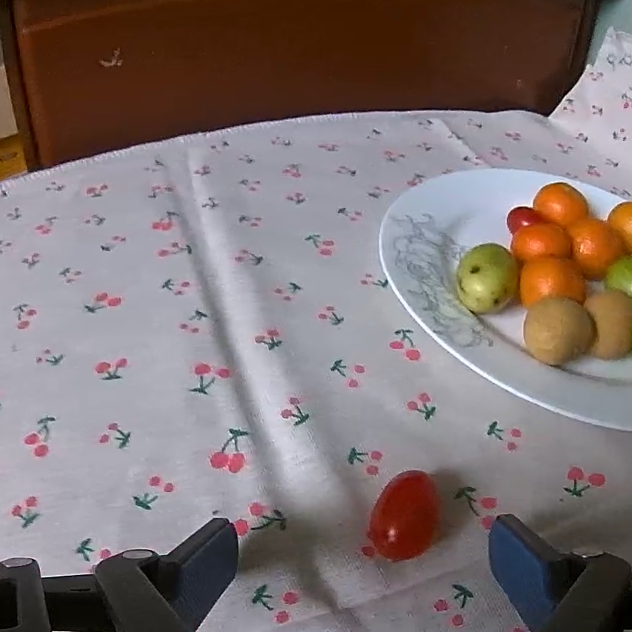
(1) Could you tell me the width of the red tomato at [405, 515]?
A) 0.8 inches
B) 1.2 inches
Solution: A) 0.8 inches
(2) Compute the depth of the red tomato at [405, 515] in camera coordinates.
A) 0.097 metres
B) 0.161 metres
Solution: B) 0.161 metres
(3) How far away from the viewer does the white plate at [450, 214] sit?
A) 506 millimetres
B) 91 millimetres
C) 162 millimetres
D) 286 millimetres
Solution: D) 286 millimetres
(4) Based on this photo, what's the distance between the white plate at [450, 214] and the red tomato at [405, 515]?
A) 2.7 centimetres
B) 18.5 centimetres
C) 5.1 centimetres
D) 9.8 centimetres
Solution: B) 18.5 centimetres
